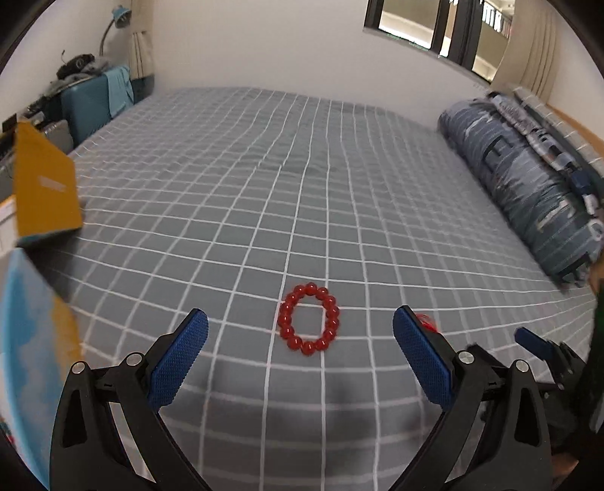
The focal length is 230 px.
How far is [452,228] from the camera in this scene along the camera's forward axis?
42.2 centimetres

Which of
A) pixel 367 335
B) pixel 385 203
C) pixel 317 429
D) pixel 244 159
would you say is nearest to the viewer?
pixel 317 429

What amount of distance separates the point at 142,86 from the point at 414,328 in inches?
52.30

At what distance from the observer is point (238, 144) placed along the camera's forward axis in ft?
1.742

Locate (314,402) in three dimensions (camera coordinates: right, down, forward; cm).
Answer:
(1.2, 13.2, 16.9)

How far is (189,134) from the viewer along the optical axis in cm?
55.1

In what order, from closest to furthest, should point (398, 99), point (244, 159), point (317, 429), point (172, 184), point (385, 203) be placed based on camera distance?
point (317, 429) < point (172, 184) < point (385, 203) < point (244, 159) < point (398, 99)

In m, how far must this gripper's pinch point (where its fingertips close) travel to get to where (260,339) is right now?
0.099

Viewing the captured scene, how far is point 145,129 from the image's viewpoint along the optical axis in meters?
0.551

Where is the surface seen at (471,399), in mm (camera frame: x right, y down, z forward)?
(50, 44, 43)

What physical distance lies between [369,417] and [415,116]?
114.3 cm

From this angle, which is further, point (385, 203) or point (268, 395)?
point (385, 203)

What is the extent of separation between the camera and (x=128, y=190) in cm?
34.2

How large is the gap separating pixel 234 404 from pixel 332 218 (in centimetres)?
29.5

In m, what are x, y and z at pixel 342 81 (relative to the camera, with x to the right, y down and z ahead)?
(0.179, -0.715, 0.797)

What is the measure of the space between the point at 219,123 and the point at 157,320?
636 mm

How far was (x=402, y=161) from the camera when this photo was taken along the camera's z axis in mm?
632

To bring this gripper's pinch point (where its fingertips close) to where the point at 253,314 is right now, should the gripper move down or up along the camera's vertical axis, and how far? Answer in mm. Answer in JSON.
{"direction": "down", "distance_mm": 31}

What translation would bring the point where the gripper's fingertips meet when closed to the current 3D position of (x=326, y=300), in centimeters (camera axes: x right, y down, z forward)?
(2.8, 2.2, 11.5)

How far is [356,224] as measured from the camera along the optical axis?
366 mm

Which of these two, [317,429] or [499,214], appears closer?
[317,429]

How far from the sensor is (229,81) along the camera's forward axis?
804 mm

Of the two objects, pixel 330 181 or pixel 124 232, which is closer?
pixel 124 232

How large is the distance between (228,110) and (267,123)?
0.175 m

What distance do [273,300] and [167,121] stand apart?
73.2 centimetres

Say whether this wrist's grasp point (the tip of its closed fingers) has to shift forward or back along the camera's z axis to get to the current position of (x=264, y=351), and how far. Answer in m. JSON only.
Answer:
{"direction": "forward", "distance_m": 0.067}

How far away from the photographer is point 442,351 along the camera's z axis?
6.8 centimetres
